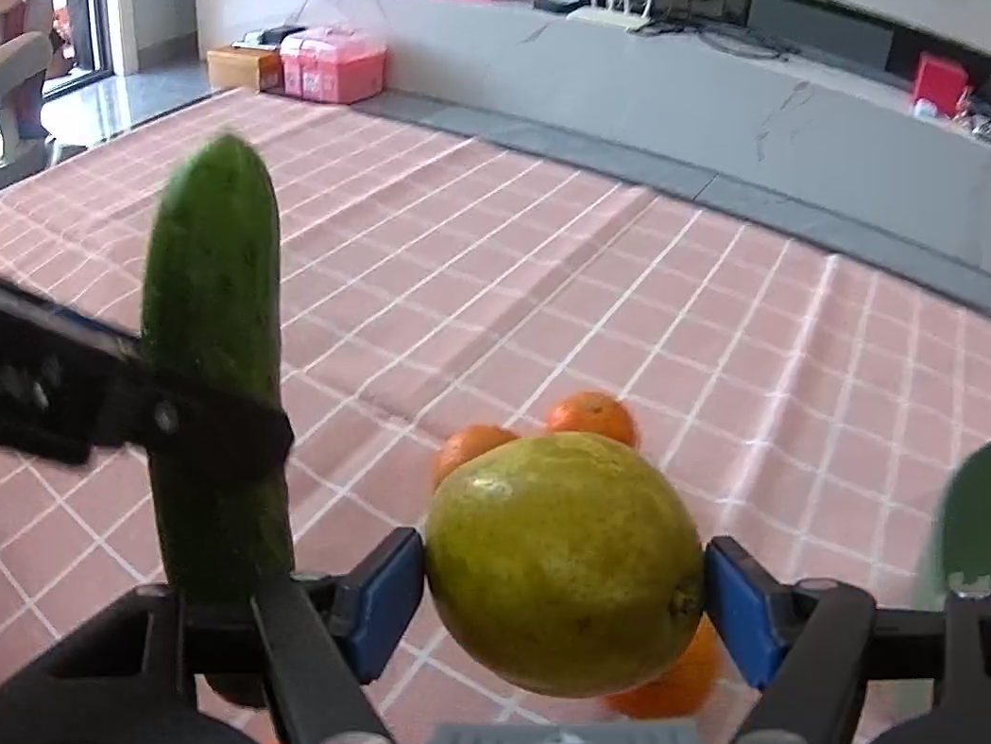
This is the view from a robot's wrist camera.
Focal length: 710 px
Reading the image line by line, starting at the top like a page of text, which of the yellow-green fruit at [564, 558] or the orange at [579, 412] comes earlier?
the orange

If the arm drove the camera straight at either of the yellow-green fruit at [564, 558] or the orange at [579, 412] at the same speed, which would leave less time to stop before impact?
the yellow-green fruit

